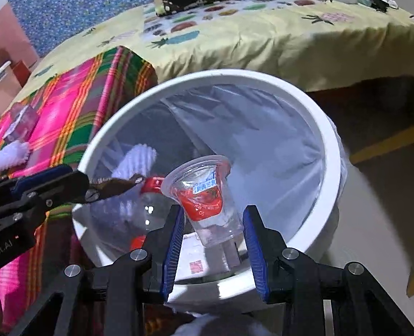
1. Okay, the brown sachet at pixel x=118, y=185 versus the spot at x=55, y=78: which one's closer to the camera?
brown sachet at pixel x=118, y=185
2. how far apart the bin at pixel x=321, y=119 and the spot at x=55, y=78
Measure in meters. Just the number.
0.569
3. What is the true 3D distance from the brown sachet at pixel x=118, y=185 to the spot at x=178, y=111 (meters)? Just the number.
0.138
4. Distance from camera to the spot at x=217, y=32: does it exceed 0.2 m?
yes
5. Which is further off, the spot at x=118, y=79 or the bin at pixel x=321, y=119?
spot at x=118, y=79
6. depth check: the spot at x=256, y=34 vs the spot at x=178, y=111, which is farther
spot at x=256, y=34
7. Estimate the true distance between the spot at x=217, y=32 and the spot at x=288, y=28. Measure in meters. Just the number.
0.201
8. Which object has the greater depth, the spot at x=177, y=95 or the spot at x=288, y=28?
spot at x=288, y=28
